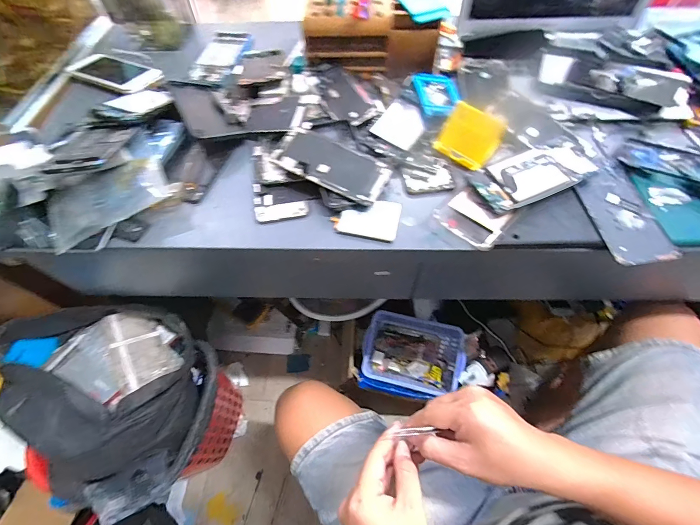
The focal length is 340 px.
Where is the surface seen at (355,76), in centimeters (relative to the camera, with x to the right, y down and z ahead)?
(0.8, -29.9, 54.2)

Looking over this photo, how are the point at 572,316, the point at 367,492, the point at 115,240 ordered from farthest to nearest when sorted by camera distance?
the point at 572,316 → the point at 115,240 → the point at 367,492

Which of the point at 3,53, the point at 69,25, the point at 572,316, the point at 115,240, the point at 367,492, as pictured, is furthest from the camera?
the point at 572,316

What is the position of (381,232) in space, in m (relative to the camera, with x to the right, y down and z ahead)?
(0.040, -0.039, 0.427)

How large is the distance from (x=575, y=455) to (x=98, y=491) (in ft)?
2.515

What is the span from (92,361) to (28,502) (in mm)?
521

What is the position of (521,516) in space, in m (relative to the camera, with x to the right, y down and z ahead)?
(0.187, 0.278, 0.367)

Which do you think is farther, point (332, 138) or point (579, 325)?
point (579, 325)

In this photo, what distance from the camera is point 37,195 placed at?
1.426 ft

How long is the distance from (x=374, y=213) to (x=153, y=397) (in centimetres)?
46.3

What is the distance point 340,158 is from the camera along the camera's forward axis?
0.456 metres

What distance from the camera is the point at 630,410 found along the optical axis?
493 millimetres

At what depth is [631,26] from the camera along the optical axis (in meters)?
0.592

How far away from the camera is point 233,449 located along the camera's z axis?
941mm

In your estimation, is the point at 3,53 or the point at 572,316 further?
the point at 572,316

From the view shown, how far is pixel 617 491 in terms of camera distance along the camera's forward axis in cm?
30.8

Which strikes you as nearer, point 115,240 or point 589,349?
point 115,240

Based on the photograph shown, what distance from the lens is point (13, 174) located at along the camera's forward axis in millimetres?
407

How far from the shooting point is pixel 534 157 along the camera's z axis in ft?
1.423

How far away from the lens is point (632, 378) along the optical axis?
49.3 cm

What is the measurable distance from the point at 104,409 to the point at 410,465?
0.493m

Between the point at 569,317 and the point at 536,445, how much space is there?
0.549m

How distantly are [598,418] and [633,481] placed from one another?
237 millimetres
